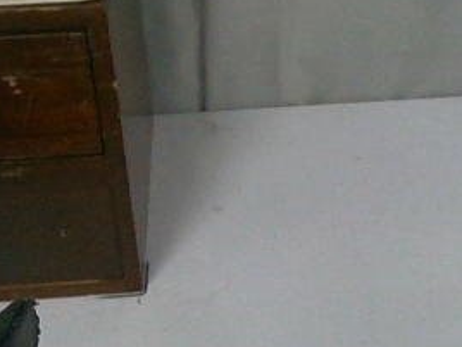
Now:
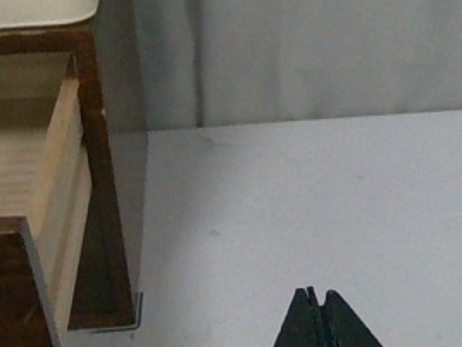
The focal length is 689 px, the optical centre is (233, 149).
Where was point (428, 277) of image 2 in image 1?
[421, 250]
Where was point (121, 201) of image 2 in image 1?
[130, 171]
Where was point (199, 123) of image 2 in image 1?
[202, 107]
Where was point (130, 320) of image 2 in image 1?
[137, 286]
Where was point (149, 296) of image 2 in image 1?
[154, 267]
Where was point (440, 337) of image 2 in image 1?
[431, 304]
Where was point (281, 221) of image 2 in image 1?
[281, 199]
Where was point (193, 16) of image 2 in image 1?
[198, 4]
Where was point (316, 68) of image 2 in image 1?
[315, 55]
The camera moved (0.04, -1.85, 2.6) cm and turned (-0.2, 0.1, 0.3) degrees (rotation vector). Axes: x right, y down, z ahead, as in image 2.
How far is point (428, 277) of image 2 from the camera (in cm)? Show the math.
Match in image 1: (421, 250)
Lens distortion: small
Corrected for the turn = (421, 250) rotated by (0.2, -0.1, -0.3) degrees = (420, 247)
Disparity in y = 247 − 277 = -30 px
Pixels from centre = 247 − 149 = 98 px
Depth = (focal length × move down − pixels from centre × move ahead) ÷ disparity = (689 × (-1.85) − 98 × 2.6) ÷ (-30) = (-1274.65 − 254.8) ÷ (-30) = -1529.45 ÷ (-30) = 51.0 cm
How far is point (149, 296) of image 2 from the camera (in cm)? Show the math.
Match in image 1: (154, 267)
Lens distortion: small
Corrected for the turn = (154, 267) rotated by (0.2, -0.1, -0.3) degrees = (153, 265)
Disparity in y = 265 − 296 = -31 px
Pixels from centre = 265 − 149 = 116 px
Depth = (focal length × move down − pixels from centre × move ahead) ÷ disparity = (689 × (-1.85) − 116 × 2.6) ÷ (-31) = (-1274.65 − 301.6) ÷ (-31) = -1576.25 ÷ (-31) = 50.8 cm
